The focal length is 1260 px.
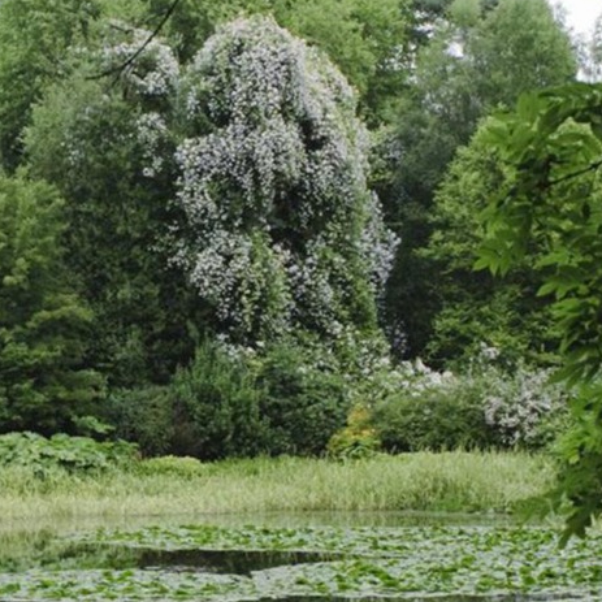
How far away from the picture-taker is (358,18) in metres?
29.5

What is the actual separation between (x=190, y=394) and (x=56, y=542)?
304 inches

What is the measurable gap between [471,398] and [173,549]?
9.42 meters

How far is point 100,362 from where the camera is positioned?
833 inches

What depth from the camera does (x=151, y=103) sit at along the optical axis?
22223mm

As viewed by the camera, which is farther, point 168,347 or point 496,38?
point 496,38

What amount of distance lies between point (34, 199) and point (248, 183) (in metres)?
3.57

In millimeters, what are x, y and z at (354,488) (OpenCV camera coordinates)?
(691, 2417, 16145)

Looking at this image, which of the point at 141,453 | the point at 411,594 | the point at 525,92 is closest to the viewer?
the point at 525,92

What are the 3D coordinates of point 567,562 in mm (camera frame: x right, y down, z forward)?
(2170, 2127, 10215)

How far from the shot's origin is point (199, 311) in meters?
21.5

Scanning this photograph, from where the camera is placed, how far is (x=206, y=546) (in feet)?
38.0

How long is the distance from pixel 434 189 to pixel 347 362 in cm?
604

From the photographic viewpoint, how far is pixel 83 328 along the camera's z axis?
20.8 metres

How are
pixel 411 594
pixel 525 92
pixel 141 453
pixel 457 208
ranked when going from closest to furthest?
1. pixel 525 92
2. pixel 411 594
3. pixel 141 453
4. pixel 457 208

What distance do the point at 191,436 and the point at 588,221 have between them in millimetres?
17287

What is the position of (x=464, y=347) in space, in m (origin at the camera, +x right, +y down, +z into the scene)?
(3.15, 0.91, 24.37)

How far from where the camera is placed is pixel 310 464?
18.3 metres

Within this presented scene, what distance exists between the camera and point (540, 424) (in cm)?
1911

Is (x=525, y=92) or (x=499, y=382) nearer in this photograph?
(x=525, y=92)

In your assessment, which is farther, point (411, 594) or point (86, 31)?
point (86, 31)

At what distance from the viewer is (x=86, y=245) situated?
21.4 meters

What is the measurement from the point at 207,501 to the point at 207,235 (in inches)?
256
